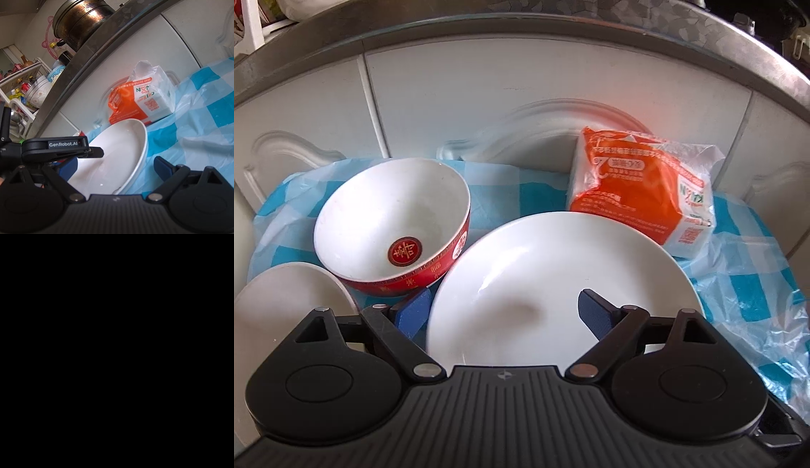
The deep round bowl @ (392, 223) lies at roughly 19.6 centimetres from the camera.
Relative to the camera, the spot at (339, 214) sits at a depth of 16.4 centimetres.
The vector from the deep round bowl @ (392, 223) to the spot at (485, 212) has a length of 7.6 centimetres.
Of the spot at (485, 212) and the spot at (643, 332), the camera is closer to the spot at (643, 332).
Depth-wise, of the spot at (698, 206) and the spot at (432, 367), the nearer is the spot at (432, 367).
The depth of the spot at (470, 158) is 25.1 centimetres.
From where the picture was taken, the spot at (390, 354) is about 6.4 centimetres away.
